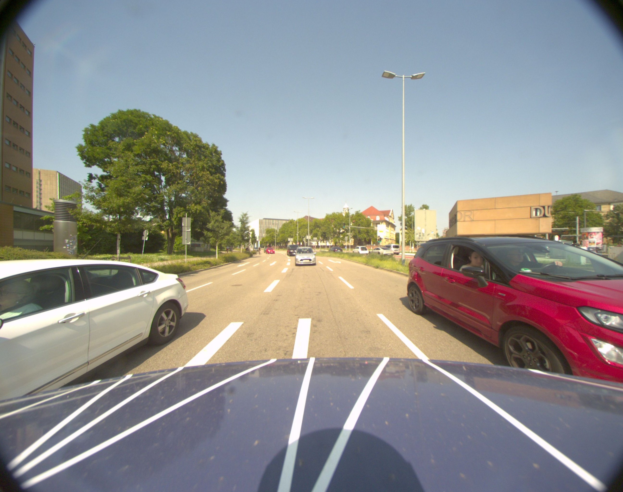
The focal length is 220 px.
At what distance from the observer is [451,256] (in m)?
3.73

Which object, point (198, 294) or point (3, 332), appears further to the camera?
point (198, 294)

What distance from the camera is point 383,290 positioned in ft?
25.8

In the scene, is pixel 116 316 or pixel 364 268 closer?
pixel 116 316

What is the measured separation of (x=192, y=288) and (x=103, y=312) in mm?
7397

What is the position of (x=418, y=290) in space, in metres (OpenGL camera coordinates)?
(2.12, -0.84, -4.39)

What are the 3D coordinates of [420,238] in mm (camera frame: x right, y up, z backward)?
(5544, 520, -11275)

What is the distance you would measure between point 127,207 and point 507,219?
36.8 metres

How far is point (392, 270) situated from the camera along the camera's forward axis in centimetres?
1200

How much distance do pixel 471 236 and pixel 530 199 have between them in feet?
24.9

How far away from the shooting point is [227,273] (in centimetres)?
1510

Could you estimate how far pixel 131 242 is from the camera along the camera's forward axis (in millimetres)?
34175

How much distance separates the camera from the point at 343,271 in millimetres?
14034

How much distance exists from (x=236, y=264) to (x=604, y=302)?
23.4 meters

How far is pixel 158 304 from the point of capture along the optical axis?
349 cm

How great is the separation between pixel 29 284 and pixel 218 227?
2015cm

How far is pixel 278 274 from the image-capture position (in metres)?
13.5

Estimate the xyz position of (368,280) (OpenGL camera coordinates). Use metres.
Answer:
(2.55, -1.50, -10.07)

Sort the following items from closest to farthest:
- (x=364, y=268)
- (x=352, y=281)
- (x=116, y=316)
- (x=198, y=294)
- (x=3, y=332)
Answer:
1. (x=3, y=332)
2. (x=116, y=316)
3. (x=198, y=294)
4. (x=352, y=281)
5. (x=364, y=268)

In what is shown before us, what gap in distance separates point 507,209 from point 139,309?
120 ft

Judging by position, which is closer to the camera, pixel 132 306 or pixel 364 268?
pixel 132 306

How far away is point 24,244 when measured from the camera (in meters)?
19.0

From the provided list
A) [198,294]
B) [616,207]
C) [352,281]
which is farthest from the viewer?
[616,207]
